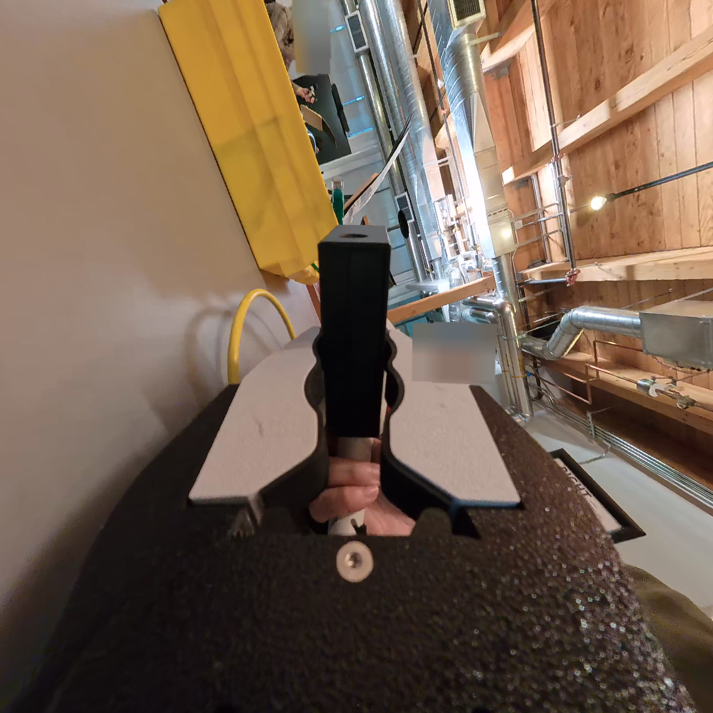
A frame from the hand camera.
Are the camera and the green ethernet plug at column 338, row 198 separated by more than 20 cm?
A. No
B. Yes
B. Yes

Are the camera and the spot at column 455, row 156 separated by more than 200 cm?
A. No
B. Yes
B. Yes

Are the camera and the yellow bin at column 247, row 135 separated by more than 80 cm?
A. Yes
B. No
B. No

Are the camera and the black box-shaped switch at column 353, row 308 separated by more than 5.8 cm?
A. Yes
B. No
A. Yes

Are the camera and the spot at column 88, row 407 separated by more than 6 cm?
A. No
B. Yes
B. Yes

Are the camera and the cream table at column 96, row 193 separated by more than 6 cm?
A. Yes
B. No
A. Yes

